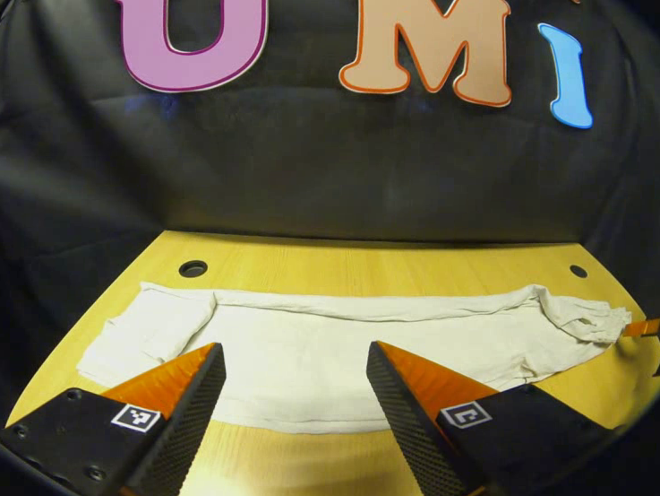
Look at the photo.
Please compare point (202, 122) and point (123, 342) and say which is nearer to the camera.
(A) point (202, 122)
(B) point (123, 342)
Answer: (B)
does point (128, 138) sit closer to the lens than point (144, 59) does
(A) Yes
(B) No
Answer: (B)
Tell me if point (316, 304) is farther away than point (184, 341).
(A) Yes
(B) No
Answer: (A)
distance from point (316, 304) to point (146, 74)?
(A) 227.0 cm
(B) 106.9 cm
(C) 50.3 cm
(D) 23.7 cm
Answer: (C)
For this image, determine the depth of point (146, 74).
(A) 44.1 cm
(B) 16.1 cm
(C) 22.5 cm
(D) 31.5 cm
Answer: (D)
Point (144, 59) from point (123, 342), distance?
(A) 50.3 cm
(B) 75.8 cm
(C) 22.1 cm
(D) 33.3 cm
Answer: (A)
